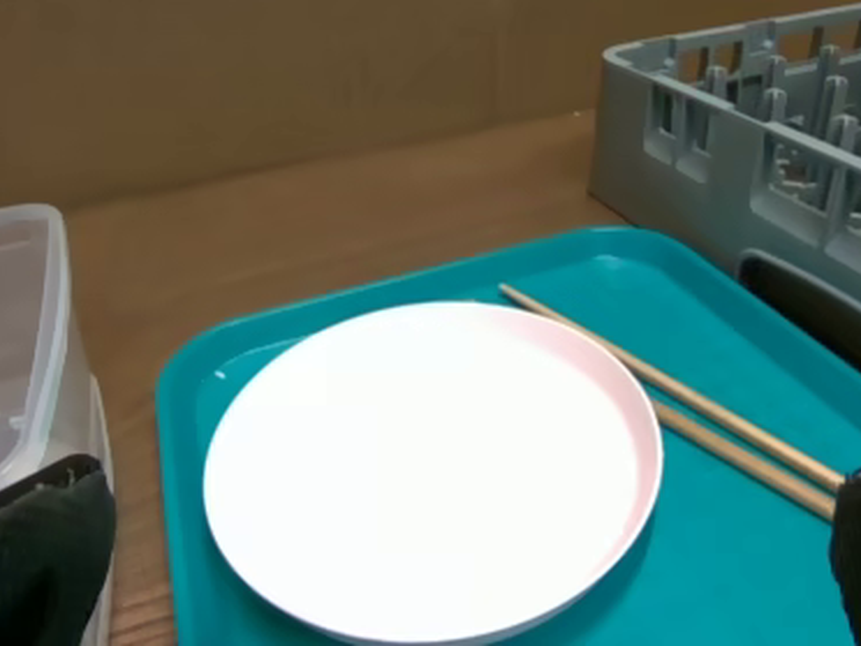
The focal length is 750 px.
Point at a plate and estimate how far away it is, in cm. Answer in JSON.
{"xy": [427, 461], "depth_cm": 32.1}
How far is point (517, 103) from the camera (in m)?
0.680
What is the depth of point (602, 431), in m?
0.326
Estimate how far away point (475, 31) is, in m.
0.634
